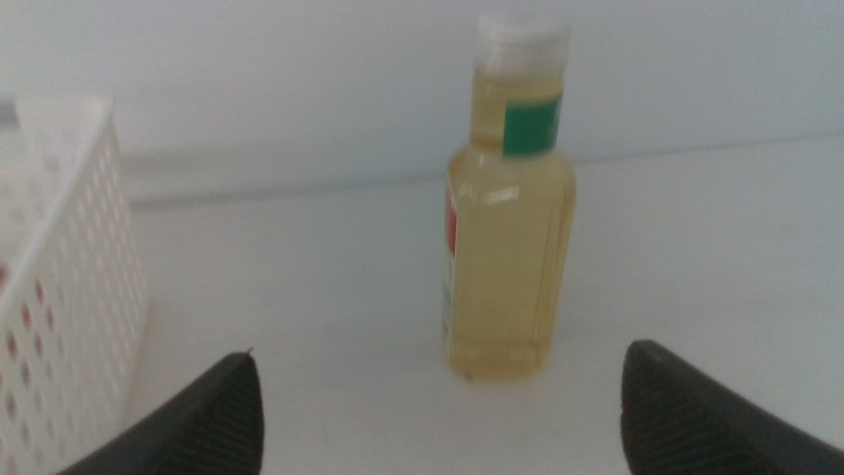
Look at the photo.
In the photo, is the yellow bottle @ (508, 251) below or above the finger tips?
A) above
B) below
A)
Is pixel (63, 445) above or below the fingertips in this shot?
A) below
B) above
A)
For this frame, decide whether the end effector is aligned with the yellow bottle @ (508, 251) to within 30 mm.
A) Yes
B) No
B)
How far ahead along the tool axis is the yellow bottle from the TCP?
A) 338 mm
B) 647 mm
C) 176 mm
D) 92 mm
C)
